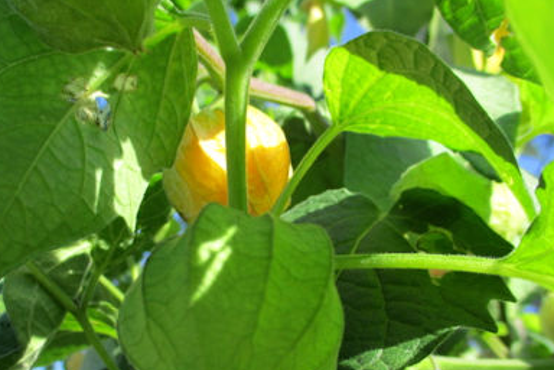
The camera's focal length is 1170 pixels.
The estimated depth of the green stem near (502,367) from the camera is 15.3 inches.
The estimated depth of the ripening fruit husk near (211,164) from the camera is 11.1 inches.
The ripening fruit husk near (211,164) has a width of 1.2 inches.
